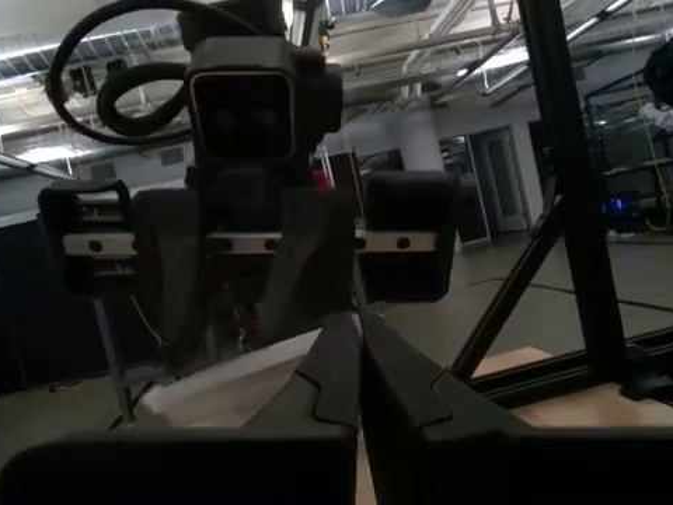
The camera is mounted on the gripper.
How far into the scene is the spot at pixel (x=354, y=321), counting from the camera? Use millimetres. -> The spot at pixel (x=354, y=321) sits about 100 millimetres away.
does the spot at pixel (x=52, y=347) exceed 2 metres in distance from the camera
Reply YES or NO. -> YES
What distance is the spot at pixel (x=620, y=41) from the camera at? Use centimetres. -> 491 centimetres.
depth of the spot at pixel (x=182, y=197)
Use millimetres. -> Its depth is about 185 millimetres.
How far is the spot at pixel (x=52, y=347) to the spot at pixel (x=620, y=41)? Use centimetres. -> Estimated: 649 centimetres.
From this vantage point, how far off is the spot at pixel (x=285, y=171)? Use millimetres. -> It's roughly 213 millimetres from the lens.
